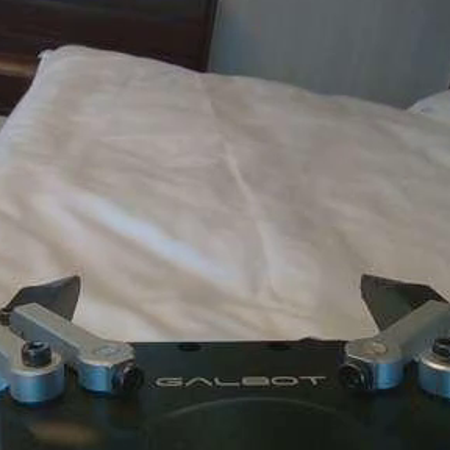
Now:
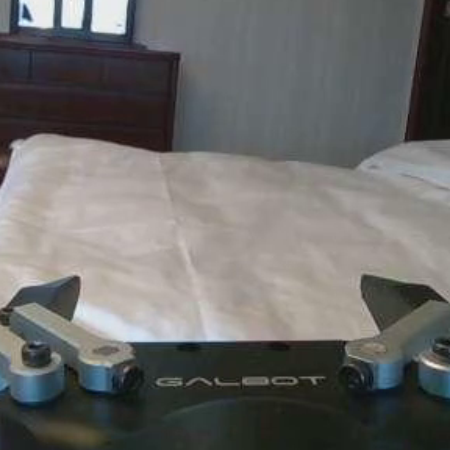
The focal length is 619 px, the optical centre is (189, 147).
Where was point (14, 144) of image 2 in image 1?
[43, 53]
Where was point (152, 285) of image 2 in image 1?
[199, 199]
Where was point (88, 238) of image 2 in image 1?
[123, 146]
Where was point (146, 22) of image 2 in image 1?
out of view
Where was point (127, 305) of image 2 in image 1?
[171, 218]
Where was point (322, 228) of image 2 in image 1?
[386, 161]
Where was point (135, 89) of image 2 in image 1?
[171, 15]
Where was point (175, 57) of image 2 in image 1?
out of view
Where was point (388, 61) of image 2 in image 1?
[440, 7]
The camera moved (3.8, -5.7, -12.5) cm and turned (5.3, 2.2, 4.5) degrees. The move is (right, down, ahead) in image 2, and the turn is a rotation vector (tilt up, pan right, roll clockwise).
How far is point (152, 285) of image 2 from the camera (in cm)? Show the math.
Match in image 1: (199, 199)
Lens distortion: small
Without the rotation = (199, 199) rotated by (-5.3, -2.2, -4.5) degrees = (182, 257)
Shift in x = 182 - 152 = 30 px
Pixels from centre = 182 - 189 = -7 px
Depth = (focal length × move right - pixels from centre × move ahead) / shift = (619 × 3.8 - (-7) × (-12.5)) / 30 = (2352.2 - 87.5) / 30 = 2264.7 / 30 = 75.5 cm
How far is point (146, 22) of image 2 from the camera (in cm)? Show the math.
Match in image 1: out of view, so can't triangulate
Estimated depth ≈ 360.9 cm
